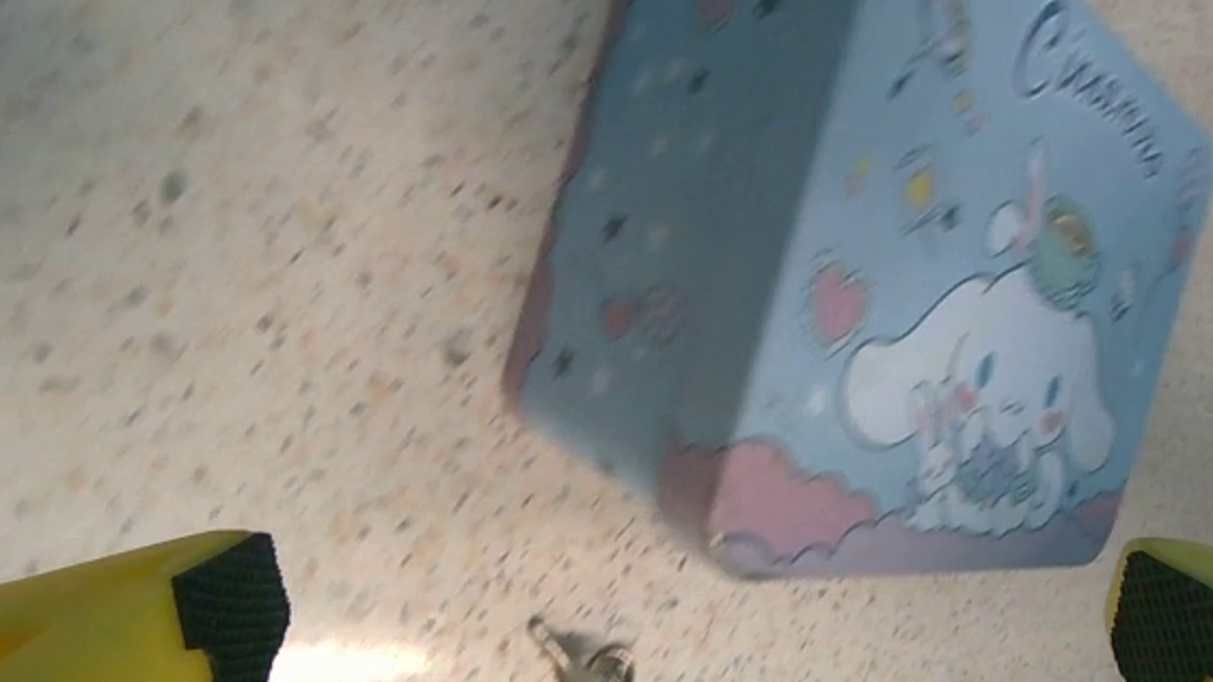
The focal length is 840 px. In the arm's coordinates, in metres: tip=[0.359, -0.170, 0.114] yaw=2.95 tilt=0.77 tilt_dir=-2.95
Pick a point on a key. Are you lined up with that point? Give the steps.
Key: pixel (575, 676)
Spot straight below the gripper: (351, 359)
Gap right in the image ≈ 0.049 m
Gap up in the image ≈ -0.097 m
Image right, in the arm's axes = (cos(yaw), sin(yaw)) = (cos(2.95), sin(2.95)) = (-0.982, 0.190)
Image up, in the arm's axes = (-sin(yaw), cos(yaw)) = (-0.190, -0.982)
Move = gap right * image right + gap up * image up = 0.049 * (-0.982, 0.190) + (-0.097) * (-0.190, -0.982) = (-0.030, 0.105) m
New position = tip + move = (0.359, -0.170) + (-0.030, 0.105) = (0.329, -0.065) m
Length of the move = sqrt((-0.030)^2 + 0.105^2) = 0.109 m
Lined up (within 0.02 m)? 0.109 >= 0.02, so no
